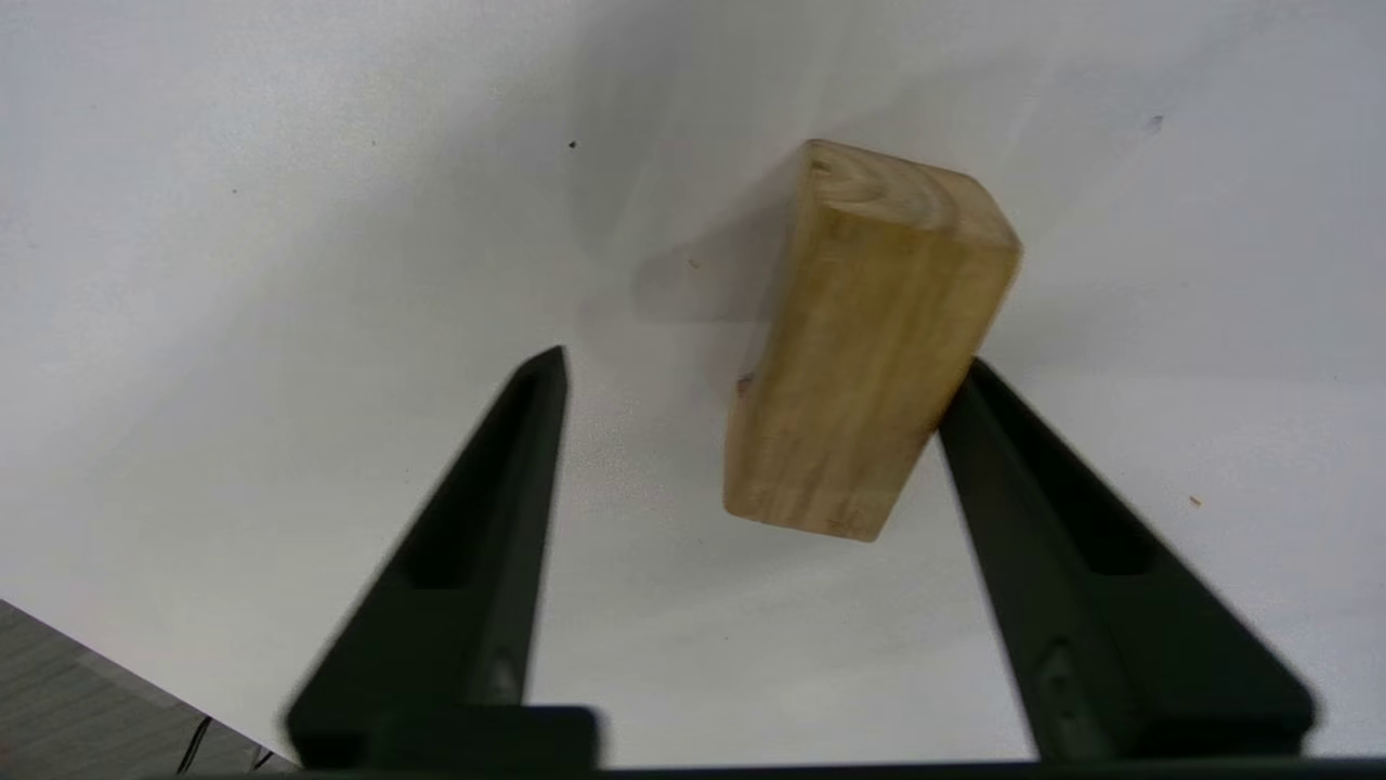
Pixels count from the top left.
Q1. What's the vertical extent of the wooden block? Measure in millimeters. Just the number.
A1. 30

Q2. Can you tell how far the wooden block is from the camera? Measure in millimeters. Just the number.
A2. 99

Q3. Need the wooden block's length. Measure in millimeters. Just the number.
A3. 66

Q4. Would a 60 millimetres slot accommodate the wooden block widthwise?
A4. Yes

